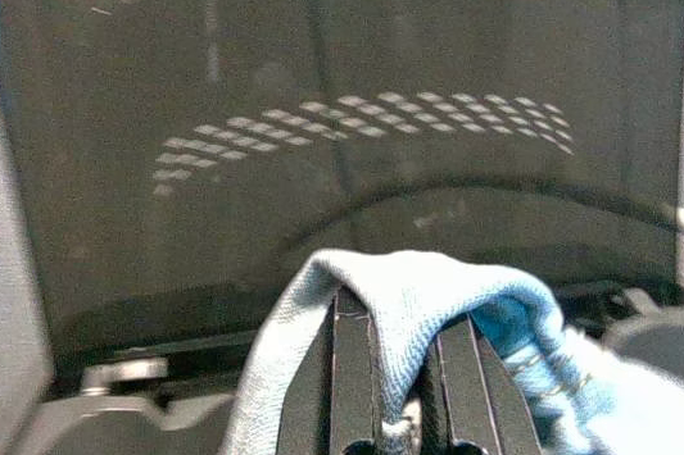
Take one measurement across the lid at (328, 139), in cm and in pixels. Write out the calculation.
True span ≈ 41.0 cm
Edges: (10, 139), (678, 139)
Span in the image = 678 - 10 = 668 px
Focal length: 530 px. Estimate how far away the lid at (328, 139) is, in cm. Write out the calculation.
Depth = focal length * true span / span in the image = 530 * 41.0 / 668 = 32.5 cm
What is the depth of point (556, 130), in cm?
33.9
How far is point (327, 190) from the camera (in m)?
0.33
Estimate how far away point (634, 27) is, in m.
0.33
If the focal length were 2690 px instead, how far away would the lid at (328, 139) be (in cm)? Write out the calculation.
Depth = focal length * true span / span in the image = 2690 * 41.0 / 668 = 165.1 cm
